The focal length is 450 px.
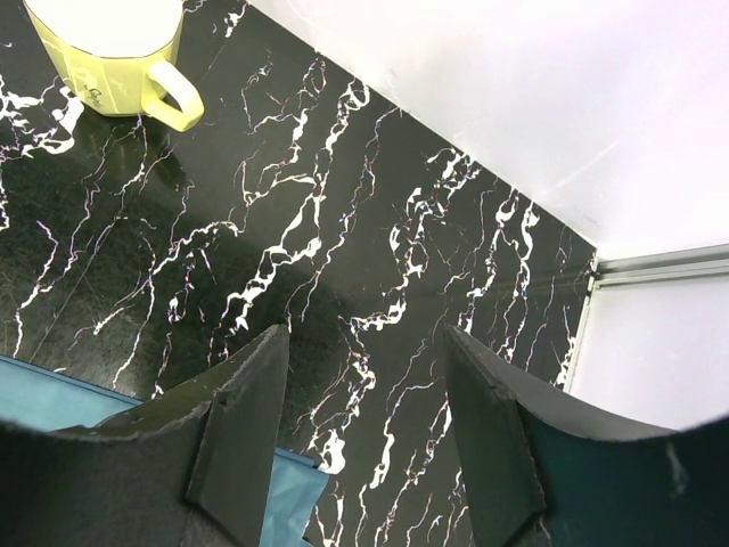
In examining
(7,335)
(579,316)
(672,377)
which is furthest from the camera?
(579,316)

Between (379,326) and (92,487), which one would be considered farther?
(379,326)

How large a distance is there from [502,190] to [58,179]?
17.47 inches

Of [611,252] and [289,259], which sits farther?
[611,252]

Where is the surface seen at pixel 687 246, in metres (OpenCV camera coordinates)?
(0.378, -0.038, 0.524)

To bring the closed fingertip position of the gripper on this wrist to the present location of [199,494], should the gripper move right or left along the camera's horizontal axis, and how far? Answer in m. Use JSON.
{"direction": "left", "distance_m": 0.026}

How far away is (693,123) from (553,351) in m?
0.282

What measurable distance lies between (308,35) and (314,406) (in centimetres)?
35.4

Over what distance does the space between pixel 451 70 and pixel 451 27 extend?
0.045m

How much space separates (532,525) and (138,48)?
1.024ft

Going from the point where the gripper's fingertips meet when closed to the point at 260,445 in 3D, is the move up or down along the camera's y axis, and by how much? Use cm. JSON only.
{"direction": "down", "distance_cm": 2.3}

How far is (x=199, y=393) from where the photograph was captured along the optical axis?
9.0 cm

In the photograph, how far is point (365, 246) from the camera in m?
0.445

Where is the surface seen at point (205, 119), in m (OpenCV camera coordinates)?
(-0.144, -0.140, 0.390)

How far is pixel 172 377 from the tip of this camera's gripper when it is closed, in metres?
0.268

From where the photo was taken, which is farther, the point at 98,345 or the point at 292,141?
the point at 292,141

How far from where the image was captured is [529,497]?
71mm

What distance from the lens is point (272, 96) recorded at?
41.9 cm

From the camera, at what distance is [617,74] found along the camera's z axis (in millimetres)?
355

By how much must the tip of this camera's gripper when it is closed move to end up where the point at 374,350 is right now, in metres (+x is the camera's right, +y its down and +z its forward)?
(0.007, 0.051, 0.289)

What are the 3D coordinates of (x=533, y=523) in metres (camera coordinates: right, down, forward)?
(0.026, 0.039, 0.071)

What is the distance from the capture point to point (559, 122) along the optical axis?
424 mm

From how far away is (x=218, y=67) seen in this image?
0.399 meters

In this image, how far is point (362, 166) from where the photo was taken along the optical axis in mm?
454

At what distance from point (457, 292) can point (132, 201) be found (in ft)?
1.067

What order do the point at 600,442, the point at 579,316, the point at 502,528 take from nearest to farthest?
the point at 600,442 → the point at 502,528 → the point at 579,316

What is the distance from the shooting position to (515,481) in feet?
0.255
